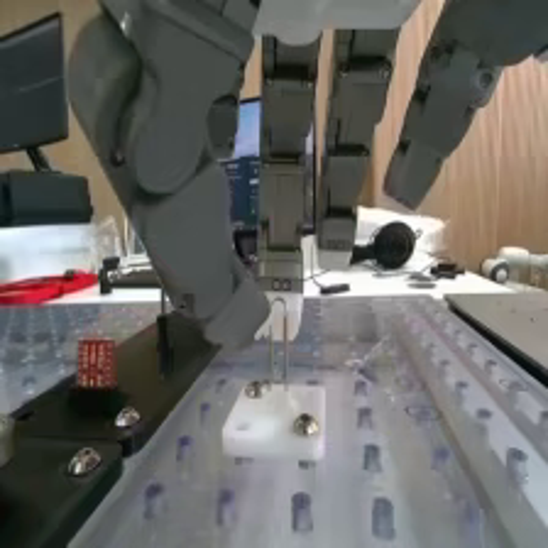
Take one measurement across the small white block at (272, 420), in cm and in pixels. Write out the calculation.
Real size ~ 3.9 cm
Edges: (226, 418), (324, 423)
Apparent size = sqrt((324 - 226)**2 + (423 - 418)**2) = 98 px
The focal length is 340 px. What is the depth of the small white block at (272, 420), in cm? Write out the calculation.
Depth = focal length * real size / apparent size = 340 * 3.9 / 98 = 13.5 cm
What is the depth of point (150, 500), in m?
0.109
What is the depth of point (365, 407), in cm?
15.3
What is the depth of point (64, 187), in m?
1.221
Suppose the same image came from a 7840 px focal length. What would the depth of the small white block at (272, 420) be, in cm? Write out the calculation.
Depth = focal length * real size / apparent size = 7840 * 3.9 / 98 = 312.0 cm
